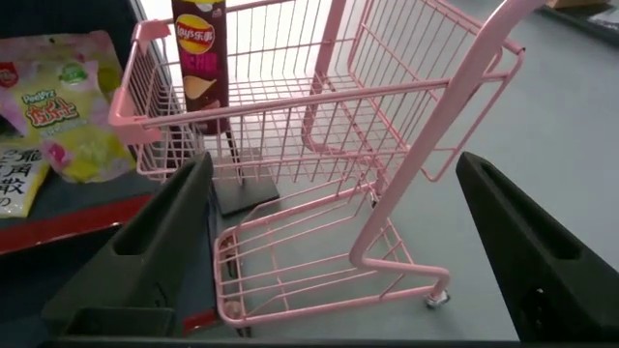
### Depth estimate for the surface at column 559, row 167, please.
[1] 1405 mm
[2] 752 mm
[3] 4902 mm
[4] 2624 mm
[1] 1405 mm

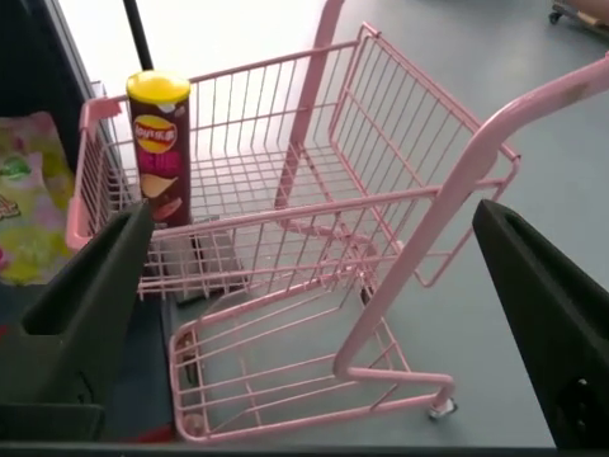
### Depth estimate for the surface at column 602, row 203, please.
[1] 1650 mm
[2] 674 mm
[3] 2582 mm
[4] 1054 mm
[1] 1650 mm

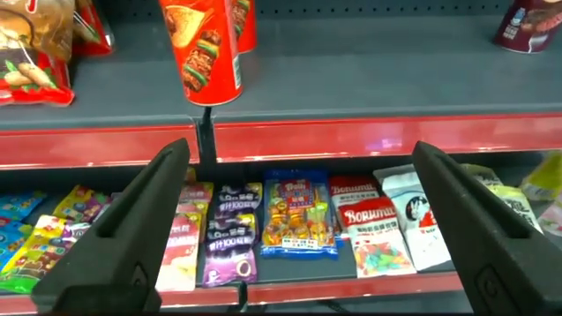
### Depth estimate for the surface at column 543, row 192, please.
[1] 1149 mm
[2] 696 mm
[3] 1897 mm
[2] 696 mm

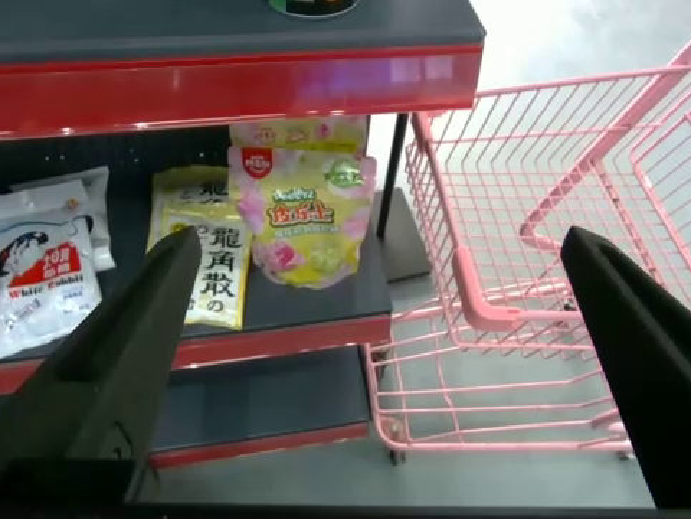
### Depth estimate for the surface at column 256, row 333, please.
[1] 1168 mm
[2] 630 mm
[2] 630 mm

